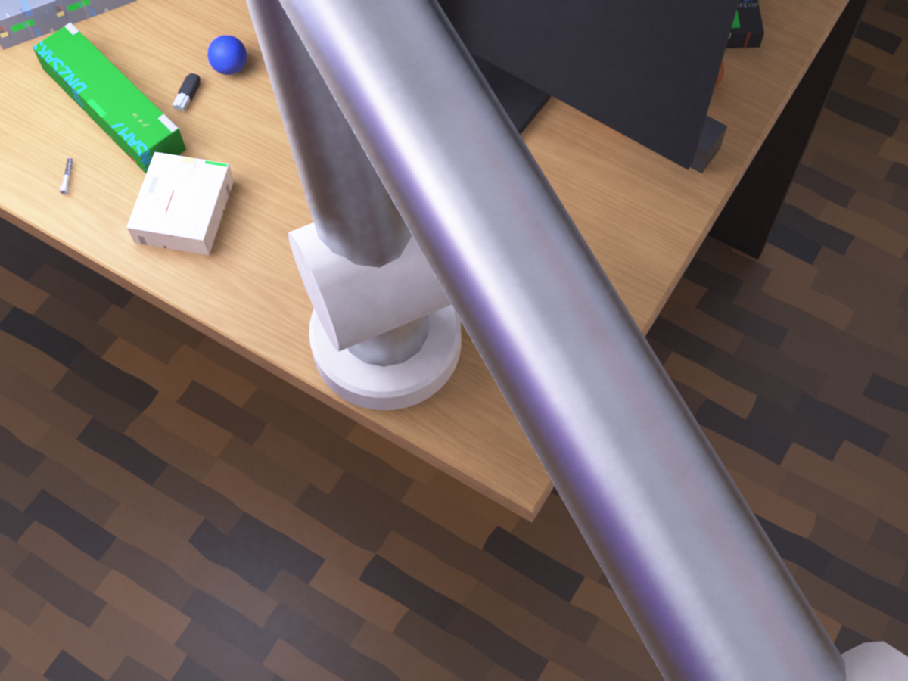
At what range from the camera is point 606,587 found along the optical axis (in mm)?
1696

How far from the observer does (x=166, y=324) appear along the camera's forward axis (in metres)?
1.889

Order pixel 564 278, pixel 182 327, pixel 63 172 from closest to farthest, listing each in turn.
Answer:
pixel 564 278 < pixel 63 172 < pixel 182 327

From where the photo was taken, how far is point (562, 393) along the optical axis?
1.957 ft

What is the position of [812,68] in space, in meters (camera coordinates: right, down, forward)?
(0.454, -0.345, 1.540)

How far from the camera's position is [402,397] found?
1.059m

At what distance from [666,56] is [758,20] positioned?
0.326 m

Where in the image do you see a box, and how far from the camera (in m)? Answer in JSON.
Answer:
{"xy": [181, 203], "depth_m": 1.149}

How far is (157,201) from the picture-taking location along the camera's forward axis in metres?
1.150

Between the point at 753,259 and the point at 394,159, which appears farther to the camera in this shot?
the point at 753,259

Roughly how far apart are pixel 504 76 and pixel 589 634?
80.9 cm

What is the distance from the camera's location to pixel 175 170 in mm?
1166

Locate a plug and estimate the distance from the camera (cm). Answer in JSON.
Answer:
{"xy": [187, 91], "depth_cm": 122.9}

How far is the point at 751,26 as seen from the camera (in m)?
1.247

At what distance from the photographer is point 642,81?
3.341 ft

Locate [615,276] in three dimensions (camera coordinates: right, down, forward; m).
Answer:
(0.152, -0.060, 1.143)

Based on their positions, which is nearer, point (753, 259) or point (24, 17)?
point (24, 17)

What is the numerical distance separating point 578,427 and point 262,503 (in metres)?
1.228

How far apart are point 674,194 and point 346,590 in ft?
2.623
